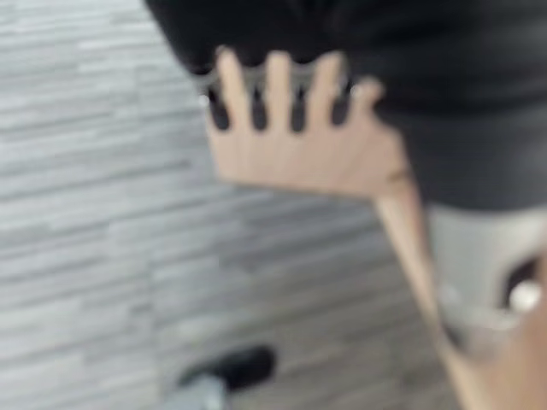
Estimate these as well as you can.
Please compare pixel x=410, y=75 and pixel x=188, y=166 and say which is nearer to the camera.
Pixel x=410, y=75 is the nearer one.
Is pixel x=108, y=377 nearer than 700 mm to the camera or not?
yes
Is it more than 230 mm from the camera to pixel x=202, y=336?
yes
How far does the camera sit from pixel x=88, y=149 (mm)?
Around 591 mm.
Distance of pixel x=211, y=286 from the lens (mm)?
I'd say 506 mm.
